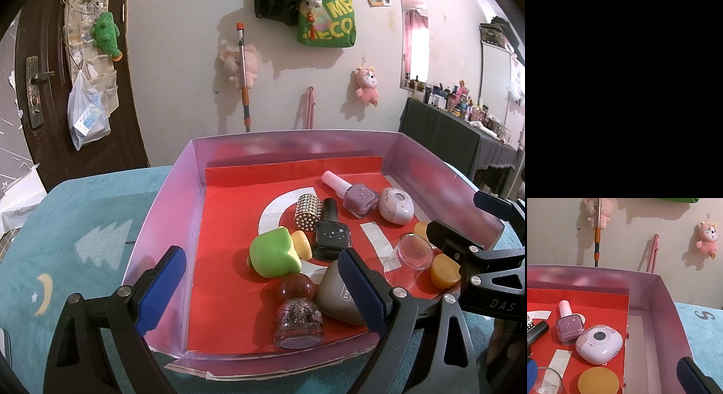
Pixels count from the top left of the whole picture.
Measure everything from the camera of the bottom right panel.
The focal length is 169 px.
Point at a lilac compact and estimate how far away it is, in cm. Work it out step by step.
Pixel: (599, 344)
Edges: (584, 331), (614, 356)
Size in pixels = √((614 − 584)² + (356 − 331)²) = 39 px
Physical size ≈ 4.4 cm
Depth = focal length × physical size / size in pixels = 169 × 4.4 / 39 = 19.1 cm
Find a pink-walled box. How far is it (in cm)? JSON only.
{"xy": [664, 312], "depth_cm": 20.0}
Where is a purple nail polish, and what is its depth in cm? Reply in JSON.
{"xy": [568, 326], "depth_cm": 20.8}
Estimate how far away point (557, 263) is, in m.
1.25
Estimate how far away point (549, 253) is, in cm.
120.9
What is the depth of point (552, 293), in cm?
26.4
